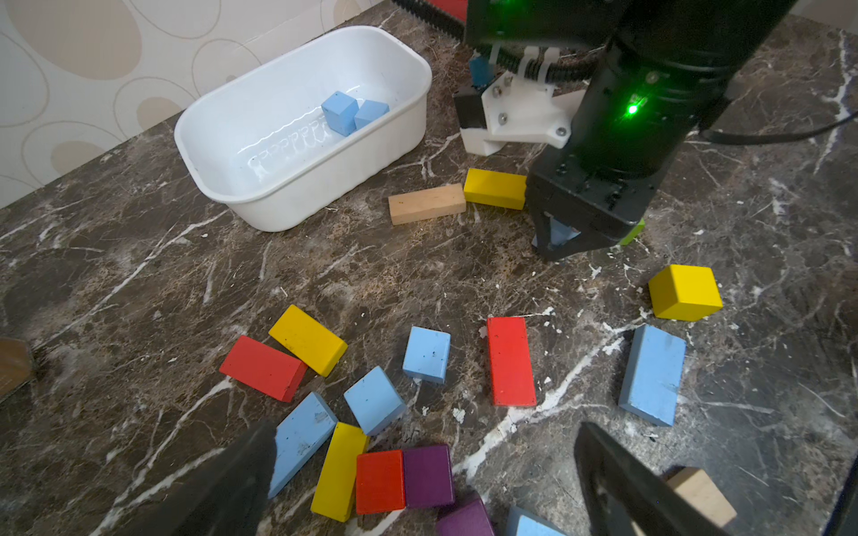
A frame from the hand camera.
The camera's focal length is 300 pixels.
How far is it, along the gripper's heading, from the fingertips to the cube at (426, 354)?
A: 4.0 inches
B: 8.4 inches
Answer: A: 4.0 inches
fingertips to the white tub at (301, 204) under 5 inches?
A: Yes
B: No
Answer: B: No
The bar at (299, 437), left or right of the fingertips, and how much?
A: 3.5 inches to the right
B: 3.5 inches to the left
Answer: B: 3.5 inches to the left
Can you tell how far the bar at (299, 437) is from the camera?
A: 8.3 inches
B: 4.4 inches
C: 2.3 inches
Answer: A: 8.3 inches
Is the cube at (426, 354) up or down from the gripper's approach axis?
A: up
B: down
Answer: B: down
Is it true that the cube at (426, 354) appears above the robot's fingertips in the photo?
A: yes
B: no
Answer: A: yes
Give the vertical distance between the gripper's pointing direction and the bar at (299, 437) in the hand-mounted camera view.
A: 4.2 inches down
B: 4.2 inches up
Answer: A: 4.2 inches down
